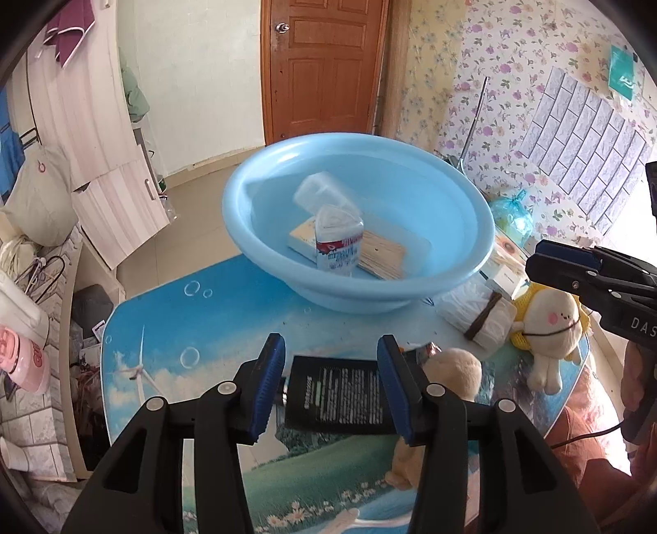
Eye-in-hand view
The distance of the light blue basin at (424, 199) from the bench at (173, 329) is about 31.7 centimetres.
The distance of point (525, 207) from the small labelled bottle at (339, 242) is about 143.3 centimetres.
The distance of point (220, 242) from the black pouch at (337, 394) is about 101.1 centimetres.
The distance of point (337, 416) from point (241, 176) is about 21.9 centimetres.
The distance of point (406, 452) from point (288, 67) is about 168.9 centimetres.
